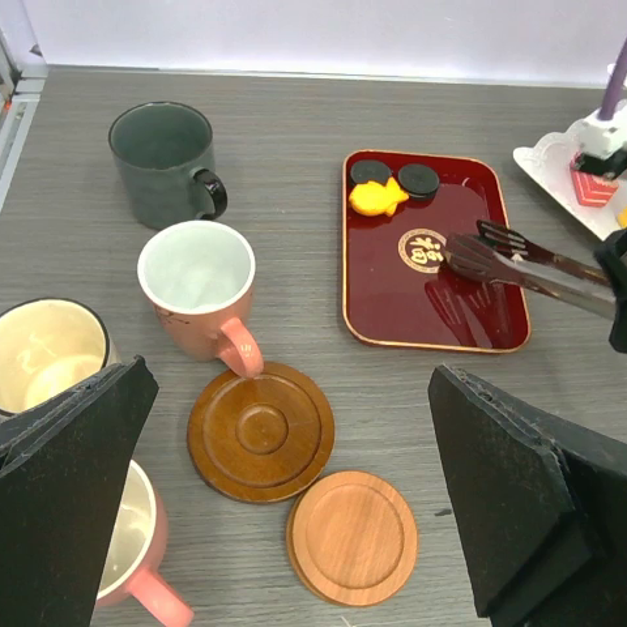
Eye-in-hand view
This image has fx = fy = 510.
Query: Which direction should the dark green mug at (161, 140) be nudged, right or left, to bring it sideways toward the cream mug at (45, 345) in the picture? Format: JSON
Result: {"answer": "left"}
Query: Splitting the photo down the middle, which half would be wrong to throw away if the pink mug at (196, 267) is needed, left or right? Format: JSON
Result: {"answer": "left"}
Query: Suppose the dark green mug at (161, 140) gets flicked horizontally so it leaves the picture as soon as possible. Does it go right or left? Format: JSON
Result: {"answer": "left"}
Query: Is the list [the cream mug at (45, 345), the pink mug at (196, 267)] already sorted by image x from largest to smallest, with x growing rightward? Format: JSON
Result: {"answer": "no"}
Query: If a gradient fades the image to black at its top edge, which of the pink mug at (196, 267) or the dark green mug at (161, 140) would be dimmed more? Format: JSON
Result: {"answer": "the dark green mug"}
